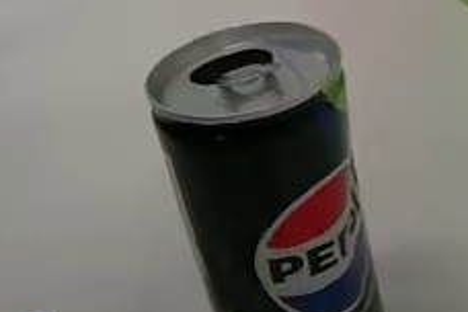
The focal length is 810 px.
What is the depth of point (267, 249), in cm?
21.2
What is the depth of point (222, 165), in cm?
20.0
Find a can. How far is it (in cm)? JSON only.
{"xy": [255, 148], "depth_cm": 19.8}
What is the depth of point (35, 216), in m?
0.347
